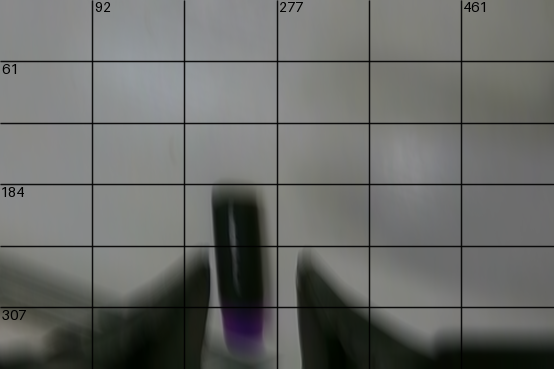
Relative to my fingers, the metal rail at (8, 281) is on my left.
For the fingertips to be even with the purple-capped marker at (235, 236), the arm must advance 5.4 cm.
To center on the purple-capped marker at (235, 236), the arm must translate left.
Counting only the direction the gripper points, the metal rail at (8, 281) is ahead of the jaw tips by 8.4 cm.
